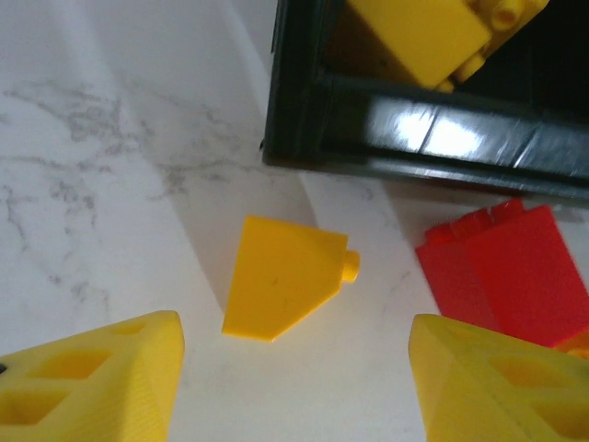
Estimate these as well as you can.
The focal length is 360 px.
1. Say the depth of the black plastic bin @ x=414, y=129. If it isn't there, say "n/a".
around 10.0 centimeters
2. How far into the scene is the spot at x=158, y=300, counting from the camera?
around 11.9 centimeters
3. What distance separates the yellow sloped plastic brick from the camera? If it isn't there, say "n/a".
around 9.4 centimeters
